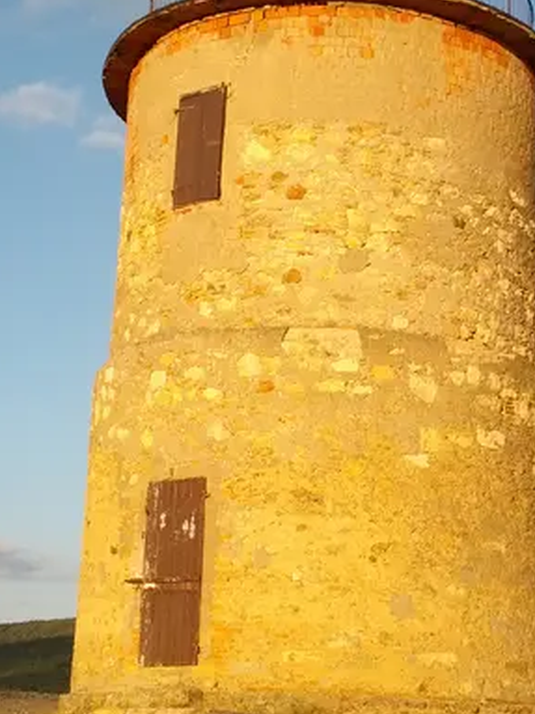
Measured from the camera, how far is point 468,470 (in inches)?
509

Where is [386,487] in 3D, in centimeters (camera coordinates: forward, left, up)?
(1255, -108, -118)

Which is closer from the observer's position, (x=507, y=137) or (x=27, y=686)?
(x=507, y=137)

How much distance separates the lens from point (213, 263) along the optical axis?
1336 cm

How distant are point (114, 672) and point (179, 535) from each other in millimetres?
1421

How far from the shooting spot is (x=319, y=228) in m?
13.1

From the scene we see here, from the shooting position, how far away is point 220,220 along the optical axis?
44.1 ft

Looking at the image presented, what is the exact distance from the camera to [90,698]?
1292cm

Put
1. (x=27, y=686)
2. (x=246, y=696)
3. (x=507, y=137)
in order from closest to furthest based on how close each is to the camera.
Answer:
(x=246, y=696)
(x=507, y=137)
(x=27, y=686)

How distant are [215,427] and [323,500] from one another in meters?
1.23

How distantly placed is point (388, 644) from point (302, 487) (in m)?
1.56

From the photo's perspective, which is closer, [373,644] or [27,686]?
[373,644]

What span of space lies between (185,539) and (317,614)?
142cm

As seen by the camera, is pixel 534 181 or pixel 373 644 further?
pixel 534 181

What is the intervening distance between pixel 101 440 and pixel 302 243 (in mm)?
2898

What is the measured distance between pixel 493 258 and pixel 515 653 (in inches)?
151

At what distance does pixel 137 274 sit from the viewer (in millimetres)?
14180

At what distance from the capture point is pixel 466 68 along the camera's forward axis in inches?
551

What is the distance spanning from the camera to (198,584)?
41.2 feet

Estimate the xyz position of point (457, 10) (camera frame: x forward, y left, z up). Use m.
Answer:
(13.84, -1.93, 3.53)

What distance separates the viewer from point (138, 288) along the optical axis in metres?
14.1

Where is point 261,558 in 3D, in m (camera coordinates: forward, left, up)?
(12.38, 0.05, -1.78)

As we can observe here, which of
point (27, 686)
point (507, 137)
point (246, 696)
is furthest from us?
point (27, 686)
